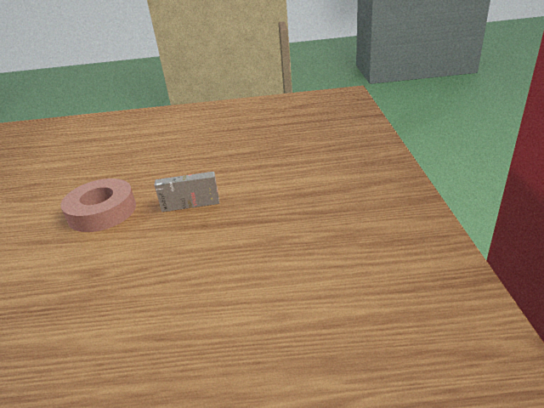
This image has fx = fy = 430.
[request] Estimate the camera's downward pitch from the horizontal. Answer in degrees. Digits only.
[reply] 34
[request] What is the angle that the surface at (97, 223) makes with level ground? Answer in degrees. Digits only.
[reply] 90
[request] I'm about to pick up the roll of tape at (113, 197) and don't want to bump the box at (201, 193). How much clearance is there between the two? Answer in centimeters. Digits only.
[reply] 2.8
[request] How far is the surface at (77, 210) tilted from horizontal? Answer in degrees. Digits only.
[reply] 0
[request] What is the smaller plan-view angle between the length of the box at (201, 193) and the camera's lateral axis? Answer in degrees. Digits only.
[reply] 7
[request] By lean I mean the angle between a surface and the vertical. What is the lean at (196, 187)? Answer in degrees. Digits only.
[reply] 0
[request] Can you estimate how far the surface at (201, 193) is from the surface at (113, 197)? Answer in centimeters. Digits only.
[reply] 8.5
